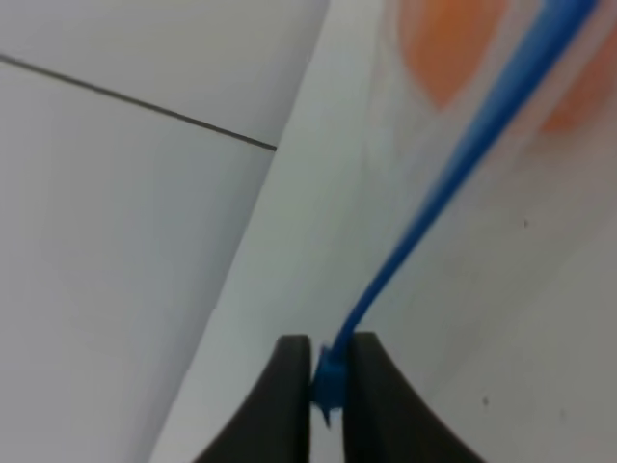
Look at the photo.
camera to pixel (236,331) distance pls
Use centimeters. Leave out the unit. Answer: 42.2
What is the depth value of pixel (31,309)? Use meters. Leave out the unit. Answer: 0.437
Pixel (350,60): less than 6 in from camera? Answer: No.
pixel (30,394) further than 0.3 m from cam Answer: Yes.
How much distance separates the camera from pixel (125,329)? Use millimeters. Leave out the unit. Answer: 466
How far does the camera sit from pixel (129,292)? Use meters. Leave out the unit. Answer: 0.453
